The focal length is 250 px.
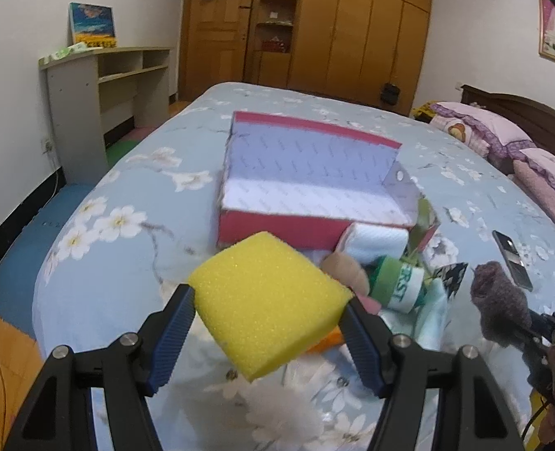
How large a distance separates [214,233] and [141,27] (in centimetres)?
248.5

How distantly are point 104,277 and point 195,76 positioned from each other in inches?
137.14

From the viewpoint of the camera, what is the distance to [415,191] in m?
0.345

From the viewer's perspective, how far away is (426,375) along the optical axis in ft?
0.182

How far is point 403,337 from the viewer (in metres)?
0.074

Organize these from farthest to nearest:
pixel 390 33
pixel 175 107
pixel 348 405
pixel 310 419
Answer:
1. pixel 175 107
2. pixel 390 33
3. pixel 348 405
4. pixel 310 419

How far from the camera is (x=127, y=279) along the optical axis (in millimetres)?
204

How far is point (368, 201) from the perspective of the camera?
37.2cm

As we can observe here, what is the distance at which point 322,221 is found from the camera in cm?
24.7

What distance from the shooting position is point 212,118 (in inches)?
23.67

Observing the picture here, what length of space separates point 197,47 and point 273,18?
1.065 metres

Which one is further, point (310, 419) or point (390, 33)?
point (390, 33)

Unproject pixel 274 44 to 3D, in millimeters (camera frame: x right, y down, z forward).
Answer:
(-5, -2185, 2488)

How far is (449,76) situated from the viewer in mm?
1864

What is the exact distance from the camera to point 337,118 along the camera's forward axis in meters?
0.850

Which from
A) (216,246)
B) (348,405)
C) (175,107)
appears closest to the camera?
(348,405)

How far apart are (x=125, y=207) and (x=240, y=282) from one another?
24.2 cm

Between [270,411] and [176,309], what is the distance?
10.4cm

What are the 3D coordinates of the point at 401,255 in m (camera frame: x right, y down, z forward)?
(0.142, 0.034, 0.263)

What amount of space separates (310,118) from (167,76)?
5.330 feet

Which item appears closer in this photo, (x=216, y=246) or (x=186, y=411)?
(x=186, y=411)

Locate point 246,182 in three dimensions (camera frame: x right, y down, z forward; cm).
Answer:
(-4.4, -6.1, 35.2)

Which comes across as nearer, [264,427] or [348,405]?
[264,427]
